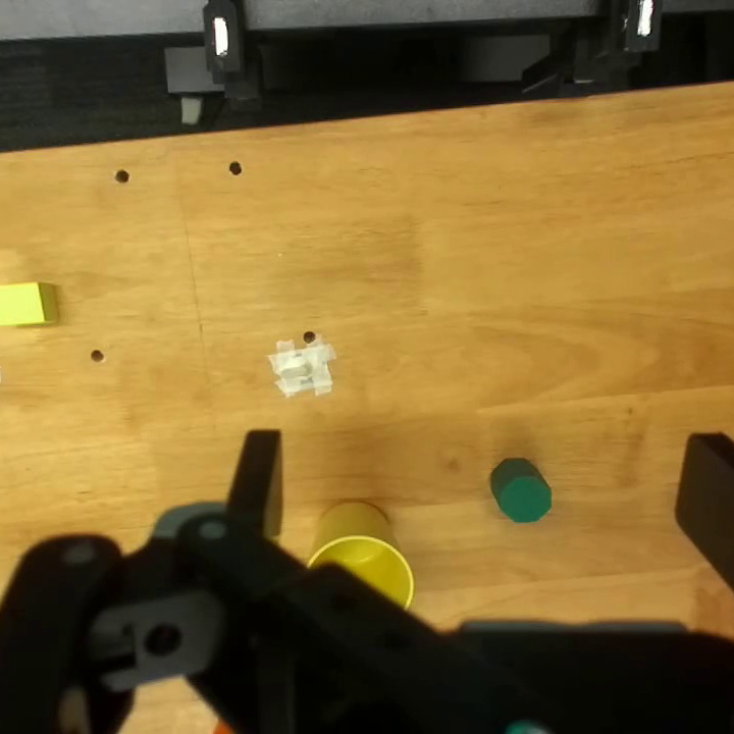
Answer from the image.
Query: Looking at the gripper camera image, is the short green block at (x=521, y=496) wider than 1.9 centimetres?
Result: yes
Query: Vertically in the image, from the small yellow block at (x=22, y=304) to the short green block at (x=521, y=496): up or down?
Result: down
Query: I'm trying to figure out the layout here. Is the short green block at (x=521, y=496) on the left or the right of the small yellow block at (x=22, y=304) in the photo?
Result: right
